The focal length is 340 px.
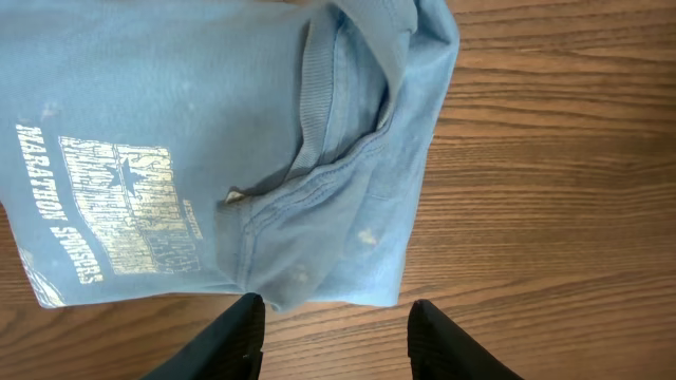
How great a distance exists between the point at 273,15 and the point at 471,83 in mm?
122

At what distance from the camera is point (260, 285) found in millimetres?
204

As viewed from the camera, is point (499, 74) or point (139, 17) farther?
point (499, 74)

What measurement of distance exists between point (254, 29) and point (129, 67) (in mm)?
62

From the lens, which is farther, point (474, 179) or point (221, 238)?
point (474, 179)

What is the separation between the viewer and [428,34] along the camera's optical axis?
6.42 inches

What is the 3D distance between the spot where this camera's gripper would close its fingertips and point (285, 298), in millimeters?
120

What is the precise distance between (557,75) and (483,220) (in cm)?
10.3

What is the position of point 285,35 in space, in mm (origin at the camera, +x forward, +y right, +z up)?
(166, -26, 76)

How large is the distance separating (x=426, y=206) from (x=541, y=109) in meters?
0.095

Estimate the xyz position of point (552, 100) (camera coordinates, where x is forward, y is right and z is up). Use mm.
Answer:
(215, 135, 57)

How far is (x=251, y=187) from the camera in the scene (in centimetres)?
18.6

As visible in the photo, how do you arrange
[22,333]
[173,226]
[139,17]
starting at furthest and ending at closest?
[22,333] → [173,226] → [139,17]

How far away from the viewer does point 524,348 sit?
11.36 inches

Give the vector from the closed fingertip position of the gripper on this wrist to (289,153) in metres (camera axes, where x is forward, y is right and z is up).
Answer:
(0.086, -0.025, 0.053)

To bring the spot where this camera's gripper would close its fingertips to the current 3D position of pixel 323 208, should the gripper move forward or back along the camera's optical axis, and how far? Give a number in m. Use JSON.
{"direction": "forward", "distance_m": 0.094}

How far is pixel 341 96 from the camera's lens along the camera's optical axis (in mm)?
168

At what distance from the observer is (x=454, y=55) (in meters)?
0.166

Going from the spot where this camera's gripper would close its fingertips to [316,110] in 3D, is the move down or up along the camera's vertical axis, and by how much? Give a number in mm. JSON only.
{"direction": "up", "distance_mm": 74}

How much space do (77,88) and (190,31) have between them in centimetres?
6.0

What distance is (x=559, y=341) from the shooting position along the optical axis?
0.289 meters

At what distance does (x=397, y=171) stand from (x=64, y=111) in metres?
0.169

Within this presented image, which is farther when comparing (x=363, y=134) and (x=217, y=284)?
(x=217, y=284)

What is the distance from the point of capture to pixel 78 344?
25.1 cm

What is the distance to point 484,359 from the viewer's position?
62 millimetres

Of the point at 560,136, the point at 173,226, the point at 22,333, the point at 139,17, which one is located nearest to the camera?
the point at 139,17

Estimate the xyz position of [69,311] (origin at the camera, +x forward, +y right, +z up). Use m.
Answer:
(0.241, -0.192, -0.086)
